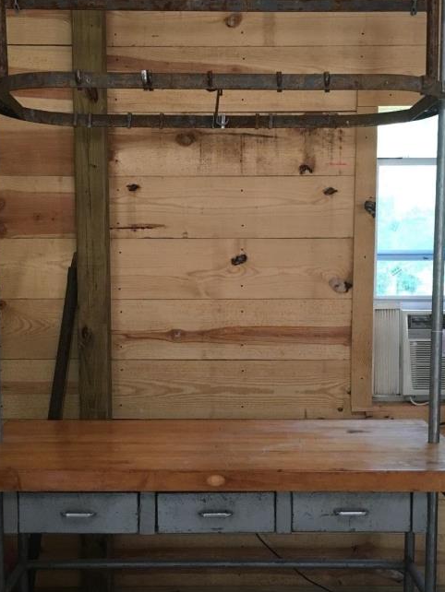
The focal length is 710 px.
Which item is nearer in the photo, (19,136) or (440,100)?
(440,100)

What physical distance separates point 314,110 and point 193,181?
20.7 inches

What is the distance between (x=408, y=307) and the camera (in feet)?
9.18

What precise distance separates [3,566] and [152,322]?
3.32ft

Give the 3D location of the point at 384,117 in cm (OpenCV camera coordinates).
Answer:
(53, -58, 234)

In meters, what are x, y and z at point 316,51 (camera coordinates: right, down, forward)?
(0.35, -0.91, 2.69)

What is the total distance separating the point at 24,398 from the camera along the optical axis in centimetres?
273

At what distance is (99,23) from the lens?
2606 mm

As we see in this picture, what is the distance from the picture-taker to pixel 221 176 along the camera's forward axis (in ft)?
8.86

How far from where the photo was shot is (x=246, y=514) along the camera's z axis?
190 cm

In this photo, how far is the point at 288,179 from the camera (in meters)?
2.70

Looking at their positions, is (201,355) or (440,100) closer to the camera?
(440,100)

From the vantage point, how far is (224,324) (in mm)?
2731

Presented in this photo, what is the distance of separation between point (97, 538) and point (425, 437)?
51.2 inches

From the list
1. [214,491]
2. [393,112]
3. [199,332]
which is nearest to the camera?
[214,491]

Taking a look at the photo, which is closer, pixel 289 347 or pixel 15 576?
pixel 15 576

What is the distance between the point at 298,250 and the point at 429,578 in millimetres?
1250

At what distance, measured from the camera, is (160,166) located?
8.85ft

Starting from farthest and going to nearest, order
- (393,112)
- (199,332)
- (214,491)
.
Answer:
(199,332) > (393,112) > (214,491)

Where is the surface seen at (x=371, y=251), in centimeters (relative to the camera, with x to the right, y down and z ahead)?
(56, -17, 270)

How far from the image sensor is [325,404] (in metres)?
2.74

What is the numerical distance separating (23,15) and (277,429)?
69.4 inches

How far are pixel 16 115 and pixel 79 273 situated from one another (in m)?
0.66
